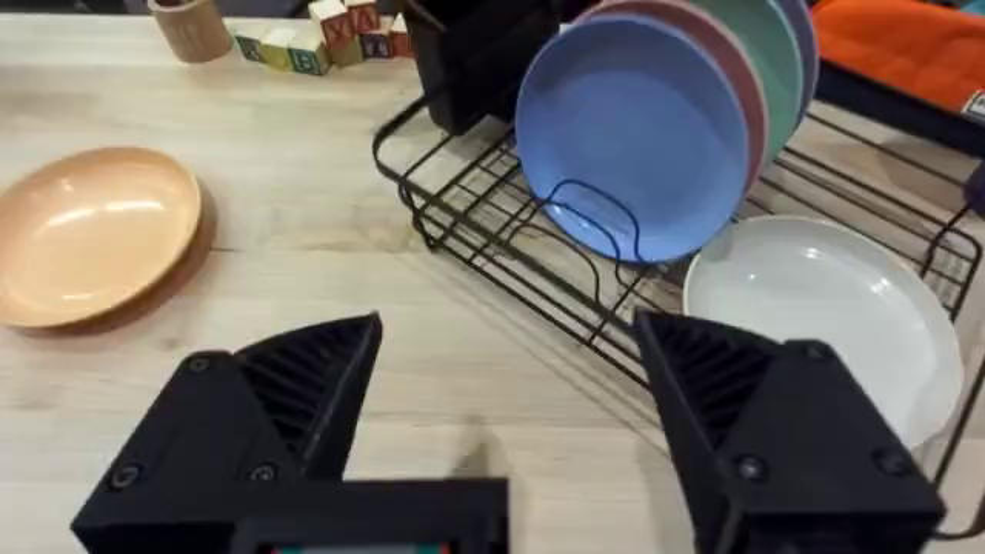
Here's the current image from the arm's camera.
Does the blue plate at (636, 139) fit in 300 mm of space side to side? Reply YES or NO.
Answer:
YES
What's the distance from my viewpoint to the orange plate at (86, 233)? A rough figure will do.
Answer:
468 mm
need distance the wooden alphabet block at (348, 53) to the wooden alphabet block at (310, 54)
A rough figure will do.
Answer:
39 mm
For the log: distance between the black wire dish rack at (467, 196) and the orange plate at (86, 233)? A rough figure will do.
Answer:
318 mm
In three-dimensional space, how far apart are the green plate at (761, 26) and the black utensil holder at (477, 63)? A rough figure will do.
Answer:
204 mm
